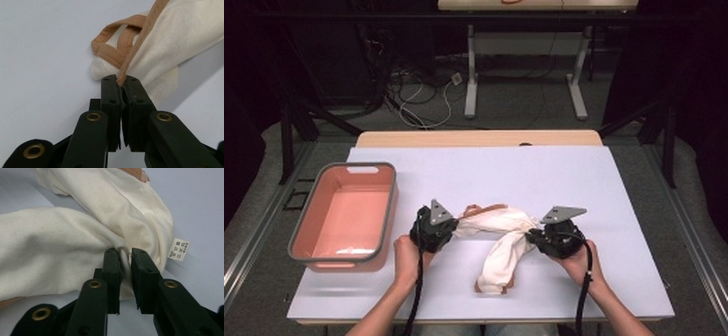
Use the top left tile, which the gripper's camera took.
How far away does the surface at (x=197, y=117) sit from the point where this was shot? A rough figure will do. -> ~13 centimetres.
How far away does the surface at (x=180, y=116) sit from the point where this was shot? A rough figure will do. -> ~13 centimetres.
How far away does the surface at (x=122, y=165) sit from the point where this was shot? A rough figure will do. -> ~12 centimetres.
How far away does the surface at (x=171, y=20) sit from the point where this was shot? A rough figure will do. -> ~12 centimetres.
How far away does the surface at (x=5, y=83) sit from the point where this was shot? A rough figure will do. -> ~16 centimetres.
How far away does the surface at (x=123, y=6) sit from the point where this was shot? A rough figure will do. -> ~21 centimetres.
